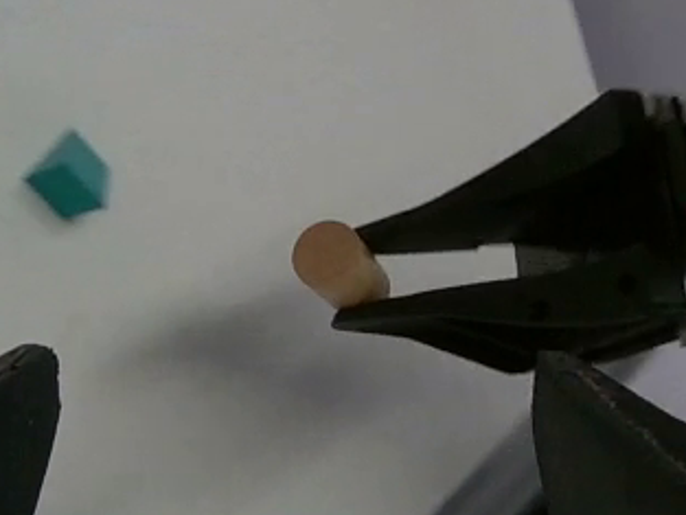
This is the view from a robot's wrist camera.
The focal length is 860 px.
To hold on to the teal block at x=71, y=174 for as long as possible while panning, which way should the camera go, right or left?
left
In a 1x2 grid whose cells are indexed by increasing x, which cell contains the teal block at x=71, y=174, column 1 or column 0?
column 0
